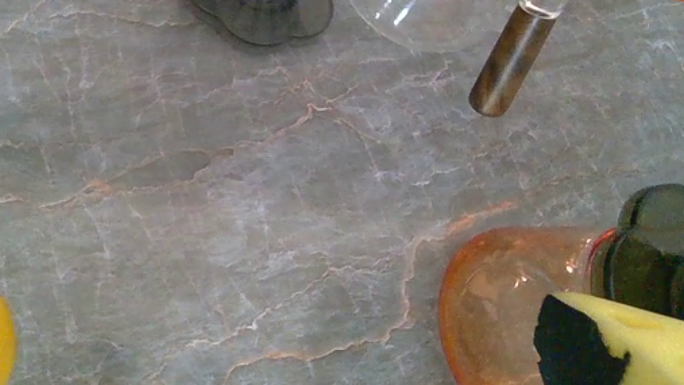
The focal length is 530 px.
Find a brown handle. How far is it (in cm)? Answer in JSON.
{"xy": [513, 54], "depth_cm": 27.3}
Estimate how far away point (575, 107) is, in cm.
36.3
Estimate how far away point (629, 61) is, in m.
0.398
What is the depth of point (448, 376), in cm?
26.4
